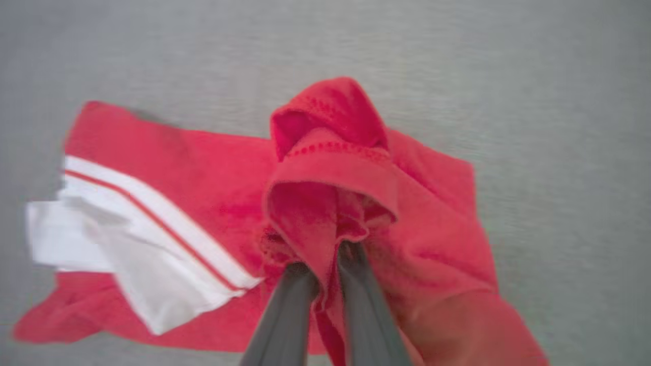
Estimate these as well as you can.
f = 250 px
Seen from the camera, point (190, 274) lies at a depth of 14 cm.
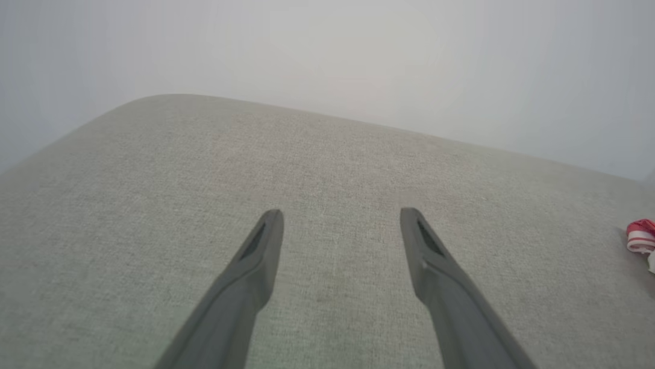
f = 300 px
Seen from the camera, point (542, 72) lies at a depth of 51 cm.
